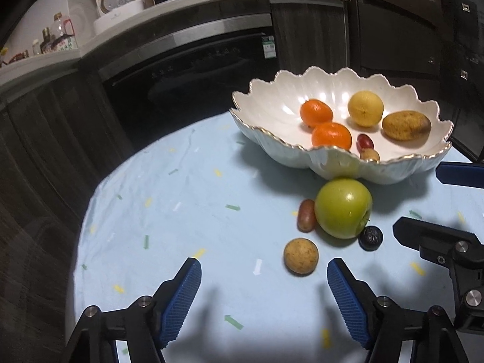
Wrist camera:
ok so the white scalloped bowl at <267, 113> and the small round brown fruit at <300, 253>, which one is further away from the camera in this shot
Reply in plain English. Measured from the camera, the farther of the white scalloped bowl at <267, 113> and the small round brown fruit at <300, 253> is the white scalloped bowl.
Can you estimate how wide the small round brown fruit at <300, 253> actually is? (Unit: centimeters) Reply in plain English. The small round brown fruit at <300, 253> is roughly 2.6 cm across.
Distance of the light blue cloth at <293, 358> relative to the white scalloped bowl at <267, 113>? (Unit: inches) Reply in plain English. The white scalloped bowl at <267, 113> and the light blue cloth at <293, 358> sit about 11.6 in from each other.
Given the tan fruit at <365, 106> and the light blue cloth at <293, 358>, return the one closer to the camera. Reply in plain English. Of the tan fruit at <365, 106> and the light blue cloth at <293, 358>, the lower depth value goes to the light blue cloth.
